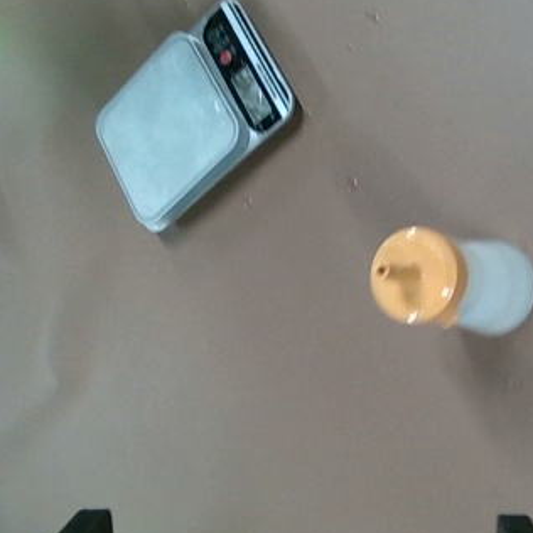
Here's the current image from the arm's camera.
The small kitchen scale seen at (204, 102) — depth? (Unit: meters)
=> 0.605
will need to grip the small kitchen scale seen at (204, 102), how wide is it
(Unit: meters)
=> 0.197
